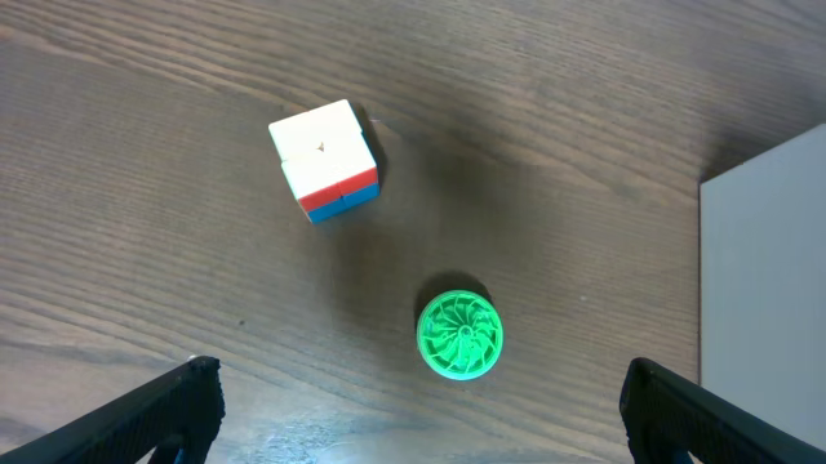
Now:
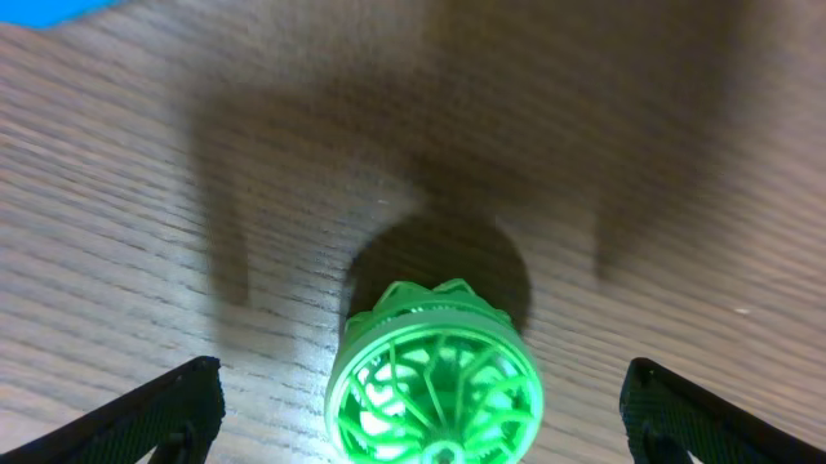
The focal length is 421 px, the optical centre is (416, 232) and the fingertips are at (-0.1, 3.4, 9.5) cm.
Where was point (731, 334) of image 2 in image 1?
[583, 310]
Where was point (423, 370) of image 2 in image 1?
[453, 310]
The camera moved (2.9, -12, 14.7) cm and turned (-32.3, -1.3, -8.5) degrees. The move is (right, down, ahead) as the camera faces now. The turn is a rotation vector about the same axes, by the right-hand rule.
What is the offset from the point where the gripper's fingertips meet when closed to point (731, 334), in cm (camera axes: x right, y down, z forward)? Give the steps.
Same point in image 1: (583, 310)
Lens distortion: small
Without the rotation = (583, 310) rotated by (32.3, 1.3, 8.5) degrees = (606, 91)
Disparity in y = 91 - 334 = -243 px
Pixels from centre = 91 - 232 = -141 px
Depth = (focal length * move down - pixels from centre * move ahead) / disparity = (421 * (-12) - (-141) * 14.7) / (-243) = (-5052 - (-2072.7)) / (-243) = -2979.3 / (-243) = 12.3 cm
Right of the camera = (x - centre x) * depth / focal length = (731 - 416) * 12.3 / 421 = 9.2 cm
Down from the camera = (y - centre y) * depth / focal length = (334 - 232) * 12.3 / 421 = 3.0 cm
Offset = (right, down, depth) - fingertips = (9.2, 3.0, 12.3) - (-0.1, 3.4, 9.5) = (9.3, -0.4, 2.8) cm
Between the fingers? no
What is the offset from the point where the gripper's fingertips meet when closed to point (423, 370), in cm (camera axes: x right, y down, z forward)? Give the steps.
Same point in image 1: (453, 310)
Lens distortion: small
Without the rotation = (453, 310) rotated by (32.3, 1.3, 8.5) degrees = (471, 70)
Disparity in y = 70 - 370 = -300 px
Pixels from centre = 70 - 232 = -162 px
Depth = (focal length * move down - pixels from centre * move ahead) / disparity = (421 * (-12) - (-162) * 14.7) / (-300) = (-5052 - (-2381.4)) / (-300) = -2670.6 / (-300) = 8.9 cm
Right of the camera = (x - centre x) * depth / focal length = (423 - 416) * 8.9 / 421 = 0.1 cm
Down from the camera = (y - centre y) * depth / focal length = (370 - 232) * 8.9 / 421 = 2.9 cm
Offset = (right, down, depth) - fingertips = (0.1, 2.9, 8.9) - (-0.1, 3.4, 9.5) = (0.2, -0.5, -0.6) cm
Between the fingers? yes
